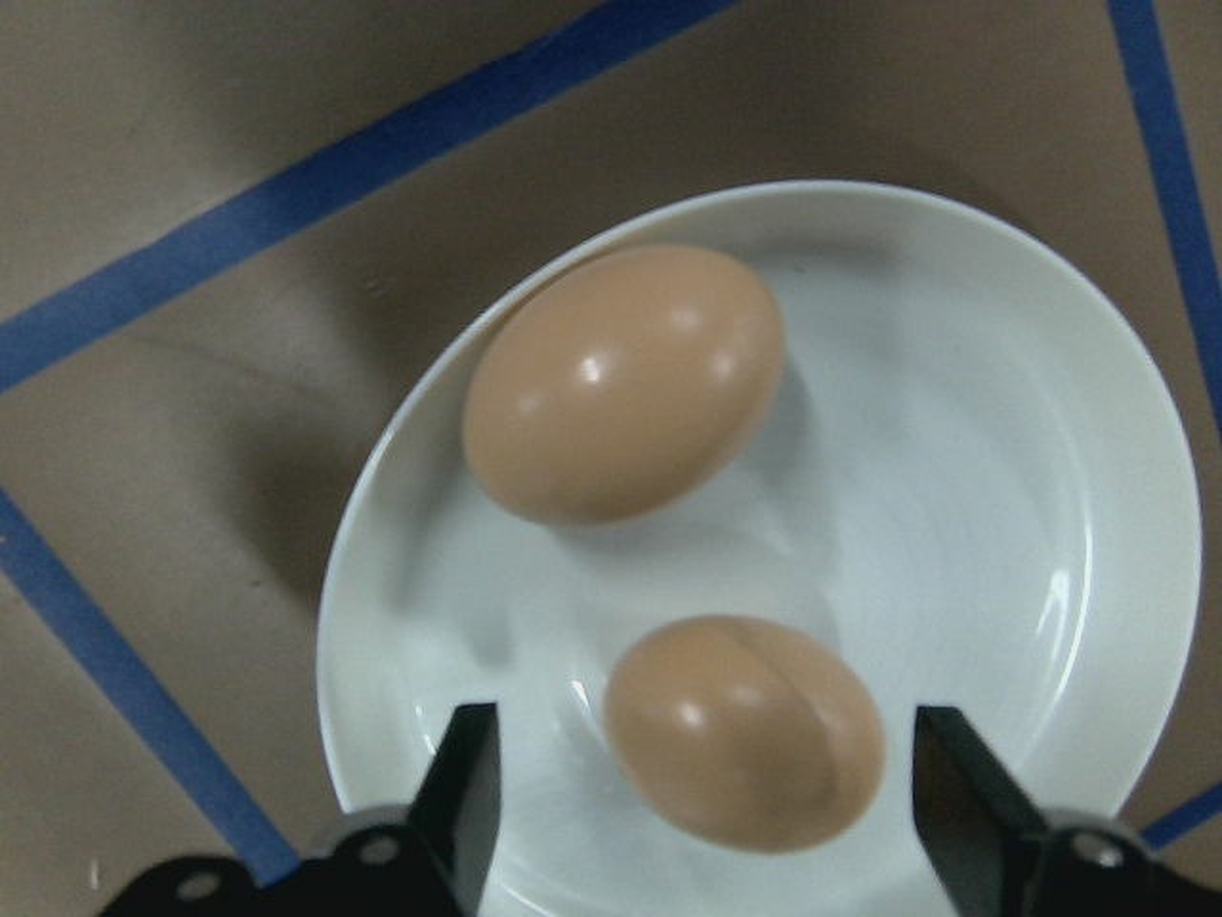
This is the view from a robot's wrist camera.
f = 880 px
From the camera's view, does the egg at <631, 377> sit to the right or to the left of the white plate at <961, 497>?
Left

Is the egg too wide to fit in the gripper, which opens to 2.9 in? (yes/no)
No

